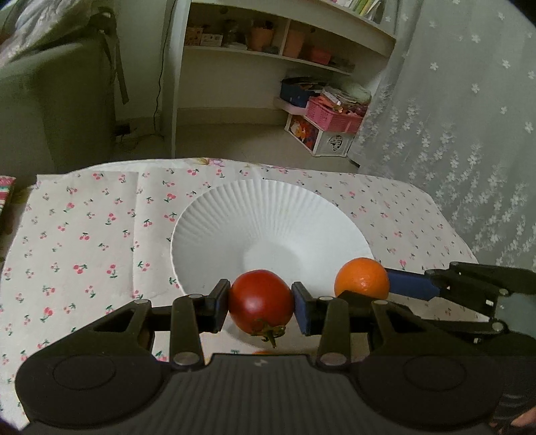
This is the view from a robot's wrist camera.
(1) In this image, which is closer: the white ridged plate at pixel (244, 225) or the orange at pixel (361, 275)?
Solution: orange
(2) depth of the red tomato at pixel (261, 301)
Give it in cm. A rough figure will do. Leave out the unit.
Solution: 13
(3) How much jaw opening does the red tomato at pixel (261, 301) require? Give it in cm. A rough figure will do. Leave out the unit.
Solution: 4
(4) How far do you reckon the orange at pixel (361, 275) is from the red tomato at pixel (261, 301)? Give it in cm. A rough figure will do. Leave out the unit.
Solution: 7
